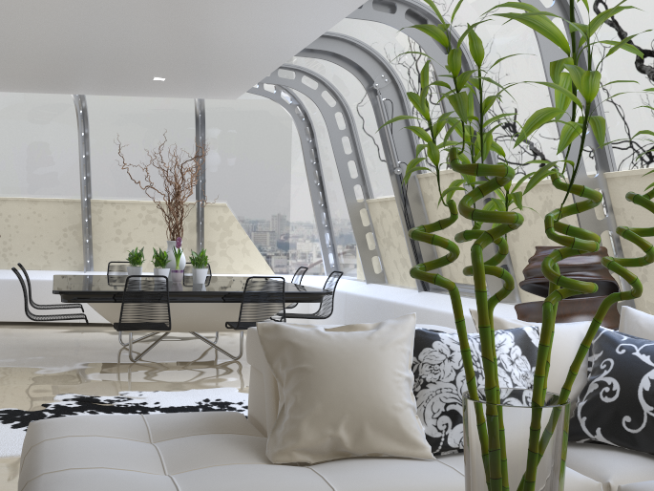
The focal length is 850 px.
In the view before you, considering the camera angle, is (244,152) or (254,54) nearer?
(254,54)

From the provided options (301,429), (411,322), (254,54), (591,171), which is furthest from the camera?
(254,54)

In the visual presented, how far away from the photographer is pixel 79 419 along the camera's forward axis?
132 inches

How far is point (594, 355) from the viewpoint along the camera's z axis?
332 centimetres

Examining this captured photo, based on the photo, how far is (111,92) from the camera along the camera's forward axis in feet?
32.4

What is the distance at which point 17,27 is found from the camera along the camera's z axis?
22.6ft

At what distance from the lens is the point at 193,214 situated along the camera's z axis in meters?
11.7

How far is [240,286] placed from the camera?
844 cm

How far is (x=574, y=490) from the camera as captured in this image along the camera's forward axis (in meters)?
2.75

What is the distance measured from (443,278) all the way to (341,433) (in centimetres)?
138

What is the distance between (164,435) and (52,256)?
912cm

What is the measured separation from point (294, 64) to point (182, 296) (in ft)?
11.4

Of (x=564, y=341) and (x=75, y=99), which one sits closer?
(x=564, y=341)

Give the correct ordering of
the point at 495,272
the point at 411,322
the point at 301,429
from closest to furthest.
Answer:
the point at 495,272 → the point at 301,429 → the point at 411,322

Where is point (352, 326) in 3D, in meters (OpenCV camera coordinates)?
(0.10, 0.30, 3.17)

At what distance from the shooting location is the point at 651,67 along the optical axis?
16.8 ft

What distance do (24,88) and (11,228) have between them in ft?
8.54

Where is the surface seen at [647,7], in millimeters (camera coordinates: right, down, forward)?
(1910, -1418, 5028)

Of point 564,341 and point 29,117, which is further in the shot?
point 29,117

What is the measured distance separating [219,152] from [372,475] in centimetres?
924

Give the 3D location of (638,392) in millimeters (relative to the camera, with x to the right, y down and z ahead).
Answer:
(1122, 528, 3044)

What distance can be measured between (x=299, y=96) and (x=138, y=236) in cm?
298

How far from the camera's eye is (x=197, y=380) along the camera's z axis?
7.30 metres
